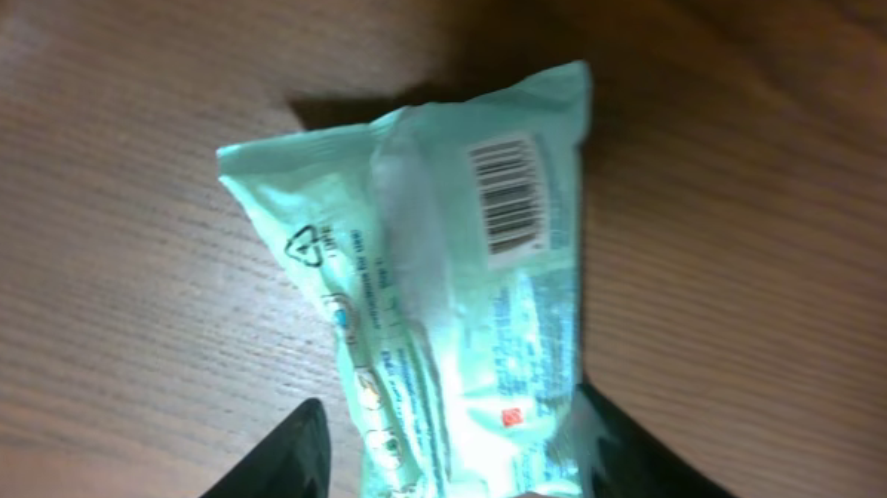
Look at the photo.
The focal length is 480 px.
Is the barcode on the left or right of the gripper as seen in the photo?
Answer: right
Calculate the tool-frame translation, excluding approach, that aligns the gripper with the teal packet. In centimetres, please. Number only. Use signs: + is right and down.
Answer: -0.5, -3.9
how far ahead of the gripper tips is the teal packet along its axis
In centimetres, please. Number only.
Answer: 2.2
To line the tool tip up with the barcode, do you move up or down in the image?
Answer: up
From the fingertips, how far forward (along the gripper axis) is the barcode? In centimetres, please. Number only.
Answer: 2.8
